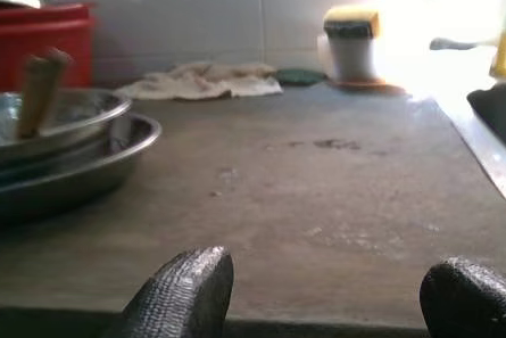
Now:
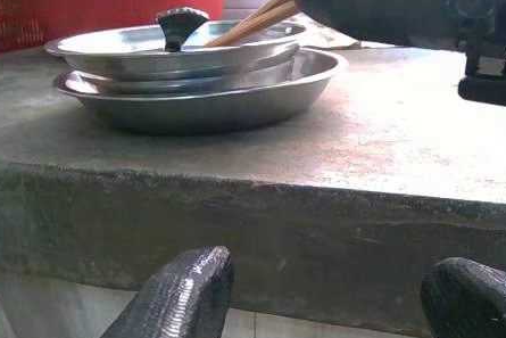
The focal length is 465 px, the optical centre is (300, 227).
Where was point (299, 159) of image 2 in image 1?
[60, 265]
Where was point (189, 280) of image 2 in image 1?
on the gripper
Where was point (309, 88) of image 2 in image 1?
[101, 171]
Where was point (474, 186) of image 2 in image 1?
hidden
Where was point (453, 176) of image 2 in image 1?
hidden
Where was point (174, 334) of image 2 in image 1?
on the gripper
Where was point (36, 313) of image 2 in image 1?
out of view
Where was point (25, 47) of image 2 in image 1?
out of view
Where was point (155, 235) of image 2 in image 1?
out of view
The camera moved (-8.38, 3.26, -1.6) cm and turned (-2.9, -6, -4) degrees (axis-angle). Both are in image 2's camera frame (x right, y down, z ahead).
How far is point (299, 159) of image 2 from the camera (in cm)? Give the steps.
In image 1: (60, 265)
Lens distortion: small
Without the rotation = (60, 265) rotated by (2.9, 6, 4) degrees = (118, 226)
Parallax in x = 118 - 299 = -181 px
Pixels from centre = 118 - 300 = -182 px
Depth = (focal length * move right - pixels from centre * move ahead) / parallax = (465 * (-8.38) - (-182) * (-1.6)) / (-181) = (-3896.7 - 291.2) / (-181) = -4187.9 / (-181) = 23.1 cm
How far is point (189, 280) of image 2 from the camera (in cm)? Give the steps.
In image 1: it moves with the camera, so can't triangulate
Depth: about 8.0 cm
